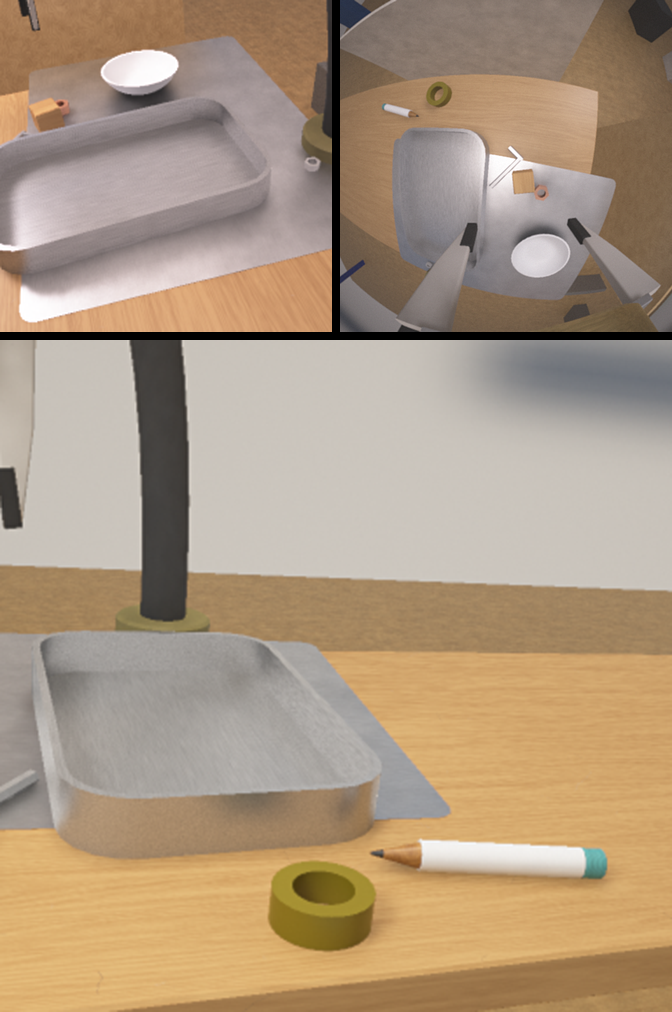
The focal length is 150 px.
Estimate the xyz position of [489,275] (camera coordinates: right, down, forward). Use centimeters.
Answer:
(-4.3, 27.9, 32.8)

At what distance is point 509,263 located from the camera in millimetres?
316

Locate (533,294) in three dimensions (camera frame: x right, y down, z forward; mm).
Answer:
(79, 359, 325)

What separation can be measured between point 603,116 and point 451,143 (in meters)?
1.253

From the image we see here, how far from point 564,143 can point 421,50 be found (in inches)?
26.18

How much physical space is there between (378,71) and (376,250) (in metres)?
2.600

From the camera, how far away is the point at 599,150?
61.3cm

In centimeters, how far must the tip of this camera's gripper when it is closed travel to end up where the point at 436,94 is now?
30.7

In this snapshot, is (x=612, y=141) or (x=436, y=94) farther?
(x=612, y=141)

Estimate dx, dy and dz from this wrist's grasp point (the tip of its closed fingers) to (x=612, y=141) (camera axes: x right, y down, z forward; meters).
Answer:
(0.403, -0.154, 0.370)

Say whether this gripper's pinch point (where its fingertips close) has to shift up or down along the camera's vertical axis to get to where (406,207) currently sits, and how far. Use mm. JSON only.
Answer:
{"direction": "down", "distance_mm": 40}

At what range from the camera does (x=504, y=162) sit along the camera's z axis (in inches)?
11.33

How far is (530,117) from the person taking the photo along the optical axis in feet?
0.897

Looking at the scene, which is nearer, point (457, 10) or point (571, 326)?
point (571, 326)

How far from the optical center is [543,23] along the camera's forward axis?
301mm

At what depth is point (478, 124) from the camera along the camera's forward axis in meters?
0.285

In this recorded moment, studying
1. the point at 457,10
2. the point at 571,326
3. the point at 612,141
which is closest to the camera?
the point at 571,326

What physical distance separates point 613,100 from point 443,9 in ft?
4.459

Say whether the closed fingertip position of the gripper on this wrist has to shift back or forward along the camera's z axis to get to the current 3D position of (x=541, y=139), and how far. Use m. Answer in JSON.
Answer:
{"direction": "forward", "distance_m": 0.137}

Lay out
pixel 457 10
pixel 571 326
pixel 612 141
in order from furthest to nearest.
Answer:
pixel 612 141 > pixel 457 10 > pixel 571 326

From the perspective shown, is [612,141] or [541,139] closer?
[541,139]

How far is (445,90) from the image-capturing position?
264mm

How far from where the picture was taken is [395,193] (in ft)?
1.074

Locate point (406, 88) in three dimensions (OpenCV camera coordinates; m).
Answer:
(-0.242, -0.190, 0.291)

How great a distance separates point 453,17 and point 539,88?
360 mm

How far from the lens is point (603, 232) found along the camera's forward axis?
18.46 inches

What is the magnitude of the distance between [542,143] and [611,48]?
63.24 inches
